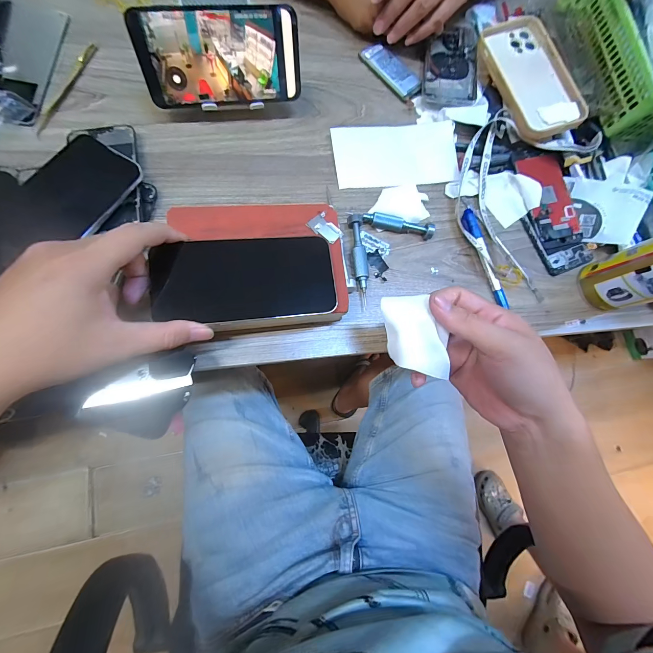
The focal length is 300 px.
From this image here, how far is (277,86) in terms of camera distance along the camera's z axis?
1.089 feet

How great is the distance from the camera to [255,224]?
0.291 m

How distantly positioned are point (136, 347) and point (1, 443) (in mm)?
1015

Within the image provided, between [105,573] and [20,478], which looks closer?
[105,573]

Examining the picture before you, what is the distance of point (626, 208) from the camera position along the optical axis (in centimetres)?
37.1

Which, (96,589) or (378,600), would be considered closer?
(378,600)

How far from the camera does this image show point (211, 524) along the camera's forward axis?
0.384 metres

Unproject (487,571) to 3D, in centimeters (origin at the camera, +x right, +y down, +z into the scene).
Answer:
(29.1, 44.3, 54.8)

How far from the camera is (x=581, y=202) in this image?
0.388m

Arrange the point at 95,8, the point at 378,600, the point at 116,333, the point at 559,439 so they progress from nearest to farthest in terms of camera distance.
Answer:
the point at 116,333
the point at 559,439
the point at 378,600
the point at 95,8

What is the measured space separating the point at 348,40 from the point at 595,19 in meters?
0.346

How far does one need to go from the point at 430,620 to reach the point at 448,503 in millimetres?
186

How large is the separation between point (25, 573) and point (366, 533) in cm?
109.7

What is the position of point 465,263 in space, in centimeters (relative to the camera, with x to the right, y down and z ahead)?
(16.6, -7.5, 36.1)

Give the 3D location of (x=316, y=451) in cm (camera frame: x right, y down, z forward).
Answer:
(-1.9, 23.1, 56.0)

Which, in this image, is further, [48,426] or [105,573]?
[48,426]

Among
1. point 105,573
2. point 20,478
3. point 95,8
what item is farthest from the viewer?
point 20,478

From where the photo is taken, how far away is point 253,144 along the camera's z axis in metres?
0.352

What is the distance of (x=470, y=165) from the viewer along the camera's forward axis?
38.2cm

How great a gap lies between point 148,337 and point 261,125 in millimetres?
285

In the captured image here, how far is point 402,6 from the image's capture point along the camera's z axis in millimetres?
358

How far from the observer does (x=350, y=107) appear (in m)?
0.384

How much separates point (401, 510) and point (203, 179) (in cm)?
49.6
